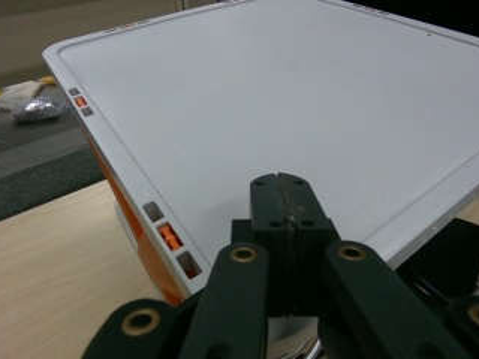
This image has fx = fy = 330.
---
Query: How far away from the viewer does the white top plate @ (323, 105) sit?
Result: 16.6 centimeters
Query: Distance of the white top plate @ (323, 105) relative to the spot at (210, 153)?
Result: 6.7 centimeters
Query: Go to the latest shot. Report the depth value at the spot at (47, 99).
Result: 165.1 centimeters
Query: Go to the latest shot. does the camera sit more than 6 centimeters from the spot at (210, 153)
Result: yes
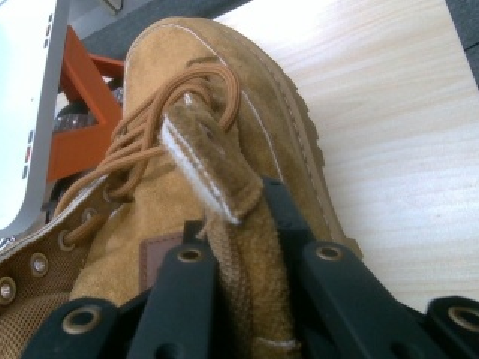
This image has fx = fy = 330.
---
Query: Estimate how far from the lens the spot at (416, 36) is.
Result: 29.2 centimeters
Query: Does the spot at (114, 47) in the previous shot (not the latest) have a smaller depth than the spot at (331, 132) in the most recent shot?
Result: yes
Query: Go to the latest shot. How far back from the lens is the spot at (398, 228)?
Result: 25.8 centimeters
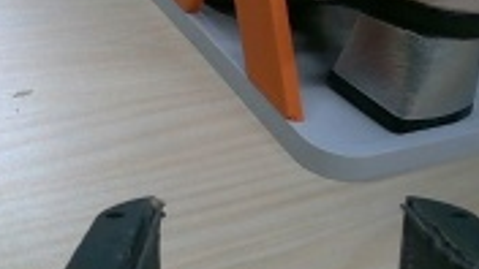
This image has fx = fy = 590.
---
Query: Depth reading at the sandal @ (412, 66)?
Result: 23.7 centimeters
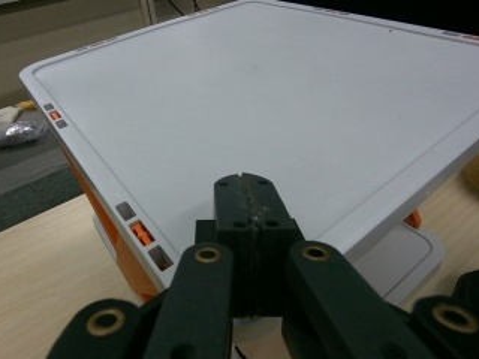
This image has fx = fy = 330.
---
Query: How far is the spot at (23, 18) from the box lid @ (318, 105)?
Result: 131.0 centimeters
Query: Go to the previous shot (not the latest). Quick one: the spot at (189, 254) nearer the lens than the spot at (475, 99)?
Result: yes
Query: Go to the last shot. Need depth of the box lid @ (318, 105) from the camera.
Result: 17.2 centimeters
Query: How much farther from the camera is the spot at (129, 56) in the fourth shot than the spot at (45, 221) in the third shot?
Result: 4.6 centimeters
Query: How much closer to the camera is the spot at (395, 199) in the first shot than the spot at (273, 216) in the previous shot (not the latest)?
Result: 9.4 centimeters
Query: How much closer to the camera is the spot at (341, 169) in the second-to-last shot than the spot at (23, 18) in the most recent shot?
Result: 84.2 centimeters
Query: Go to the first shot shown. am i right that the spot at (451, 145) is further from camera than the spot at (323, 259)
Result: yes
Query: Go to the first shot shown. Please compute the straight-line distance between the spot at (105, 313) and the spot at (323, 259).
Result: 25.7 centimeters
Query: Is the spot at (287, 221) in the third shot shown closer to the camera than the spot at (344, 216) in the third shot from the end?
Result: yes
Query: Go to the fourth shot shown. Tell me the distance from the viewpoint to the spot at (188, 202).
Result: 10.5 centimeters
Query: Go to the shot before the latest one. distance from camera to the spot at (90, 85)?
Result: 27.1 centimeters
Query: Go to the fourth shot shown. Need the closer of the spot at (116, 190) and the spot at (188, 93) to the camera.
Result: the spot at (116, 190)
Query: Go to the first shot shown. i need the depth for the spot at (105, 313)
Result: 27.1 centimeters
